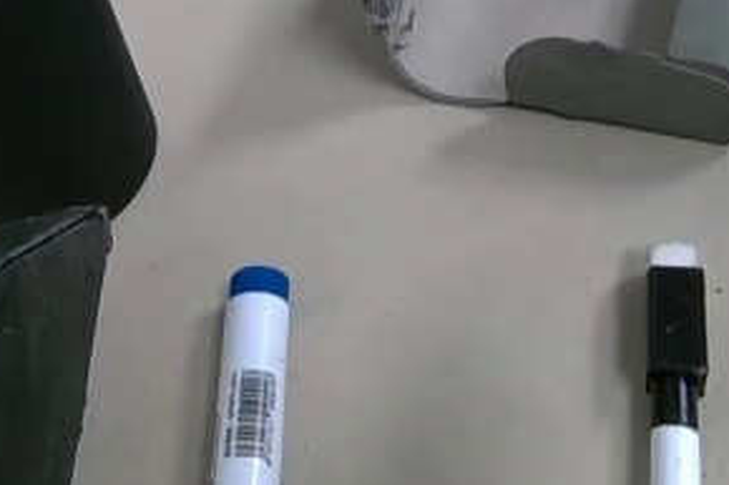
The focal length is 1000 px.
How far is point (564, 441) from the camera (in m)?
0.186
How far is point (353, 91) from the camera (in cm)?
24.9
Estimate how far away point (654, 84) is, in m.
0.215
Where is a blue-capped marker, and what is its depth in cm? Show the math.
Location: (247, 456)
Edge pixels: (215, 452), (280, 457)
Size in the image = √((280 − 215)² + (457 − 452)²) = 65 px
Real size ≈ 1.2 cm
Distance from the camera = focal length × real size ÷ size in the image = 1000 × 1.2 ÷ 65 = 18.5 cm
